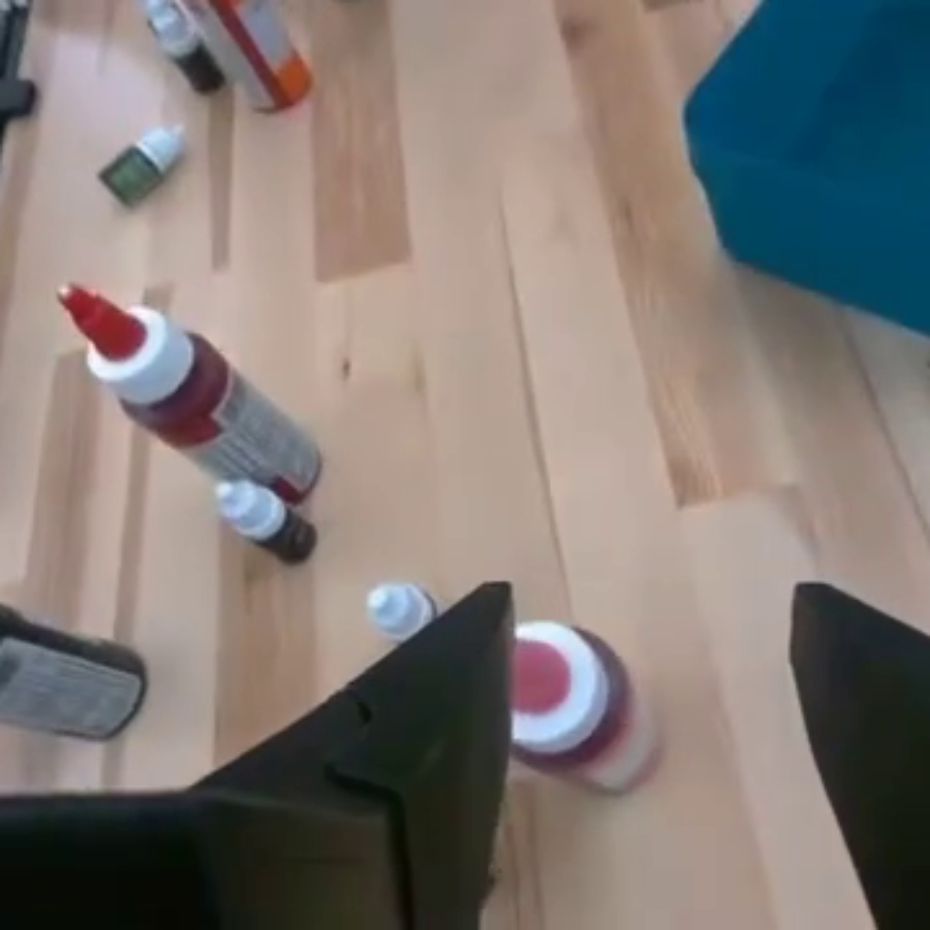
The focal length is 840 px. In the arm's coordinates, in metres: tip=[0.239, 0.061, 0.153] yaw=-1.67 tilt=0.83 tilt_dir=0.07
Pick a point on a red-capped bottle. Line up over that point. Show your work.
Red-capped bottle: pixel (189, 399)
Where the gripper would land: (708, 765)
Offset right in the picture ≈ -0.152 m
Offset up in the picture ≈ 0.104 m
Picture right, in the arm's axes = (cos(yaw), sin(yaw)) = (cos(-1.67), sin(-1.67)) = (-0.099, -0.995)
Picture up, in the arm's axes = (-sin(yaw), cos(yaw)) = (0.995, -0.099)
Move = offset right × picture right + offset up × picture up = -0.152 × (-0.099, -0.995) + 0.104 × (0.995, -0.099) = (0.119, 0.141) m
New position = tip + move = (0.239, 0.061) + (0.119, 0.141) = (0.358, 0.202) m
Length of the move = √(0.119² + 0.141²) = 0.185 m
Lined up to begin with (within 0.02 m)? 0.185 ≥ 0.02, so no
